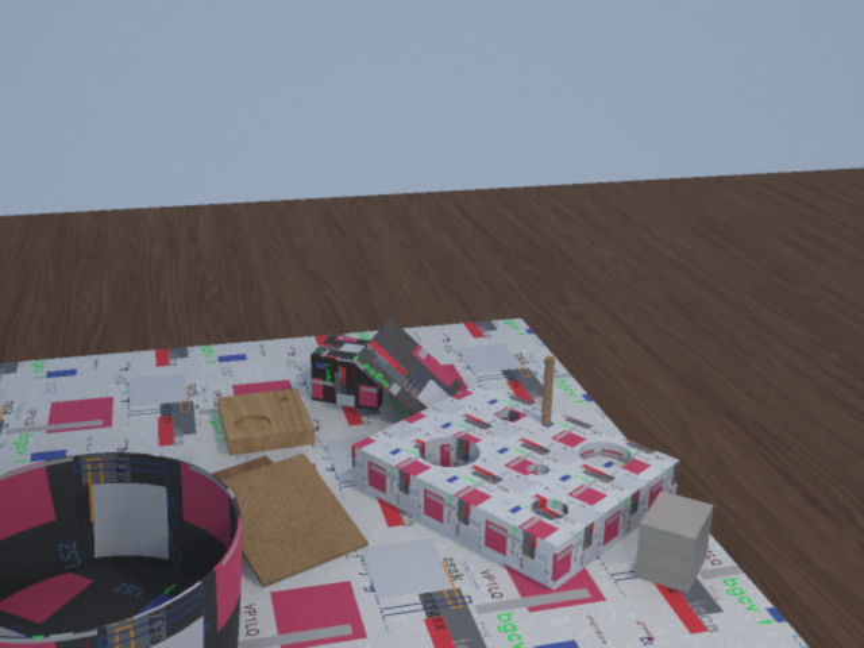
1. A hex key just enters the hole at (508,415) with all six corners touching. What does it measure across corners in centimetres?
2.2
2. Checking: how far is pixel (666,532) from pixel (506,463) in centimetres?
15.7
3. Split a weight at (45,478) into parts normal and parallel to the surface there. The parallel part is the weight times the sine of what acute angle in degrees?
88
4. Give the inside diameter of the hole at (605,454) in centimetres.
4.5
